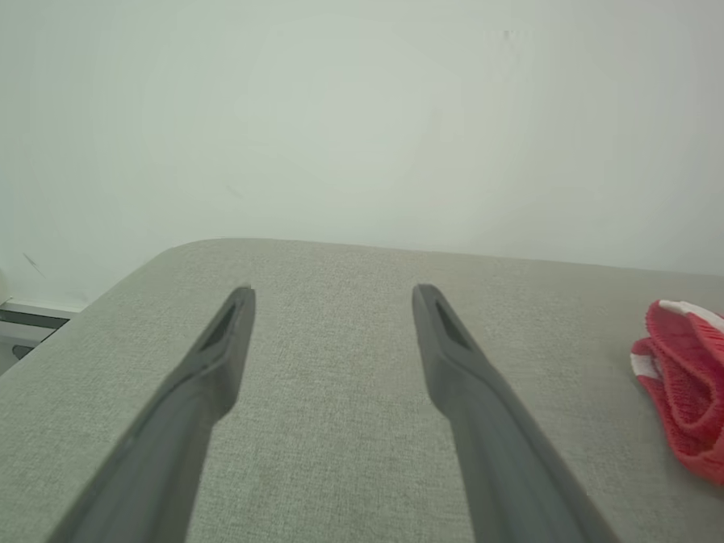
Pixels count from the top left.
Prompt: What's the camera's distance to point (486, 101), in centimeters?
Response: That's 56.9 centimeters.

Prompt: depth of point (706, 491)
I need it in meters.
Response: Estimated at 0.218 meters.

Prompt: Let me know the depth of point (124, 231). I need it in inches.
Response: 28.3 inches.

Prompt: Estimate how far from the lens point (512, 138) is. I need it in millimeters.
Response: Roughly 586 millimeters from the viewpoint.

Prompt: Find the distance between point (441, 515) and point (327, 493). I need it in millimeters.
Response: That's roughly 62 millimeters.

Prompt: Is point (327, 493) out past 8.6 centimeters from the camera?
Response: yep

